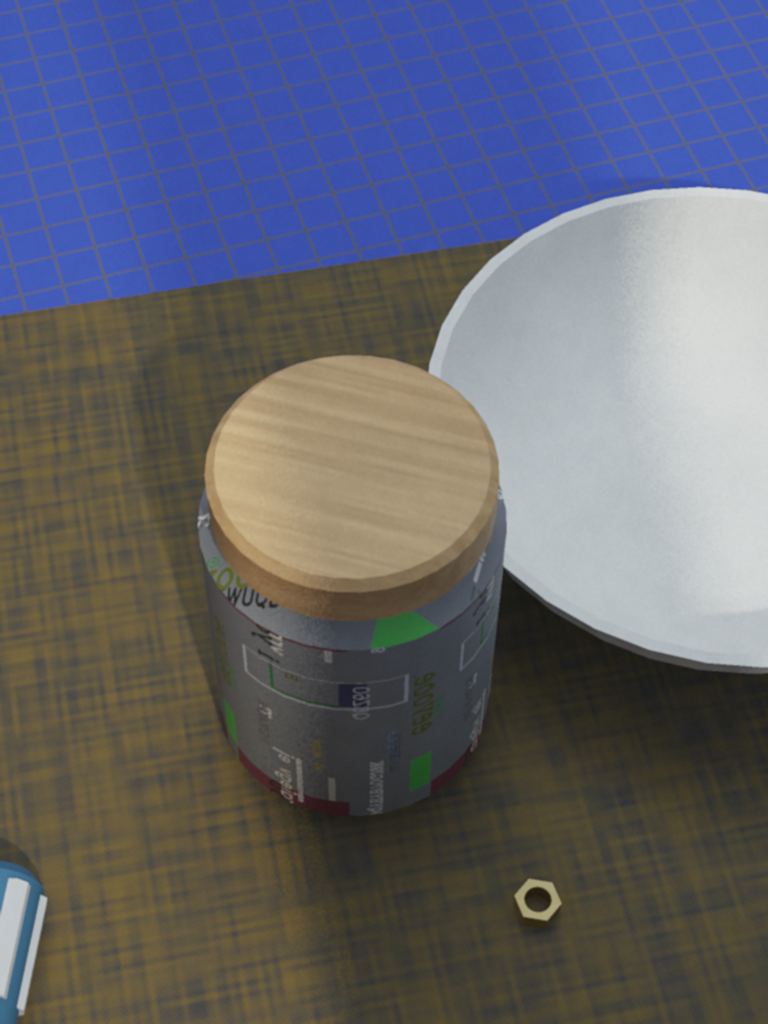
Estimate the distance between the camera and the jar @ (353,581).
Around 38.0 cm.
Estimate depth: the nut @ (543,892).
Around 44.9 cm.
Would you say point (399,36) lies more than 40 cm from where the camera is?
Yes.
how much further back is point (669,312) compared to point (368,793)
Around 8.9 cm.
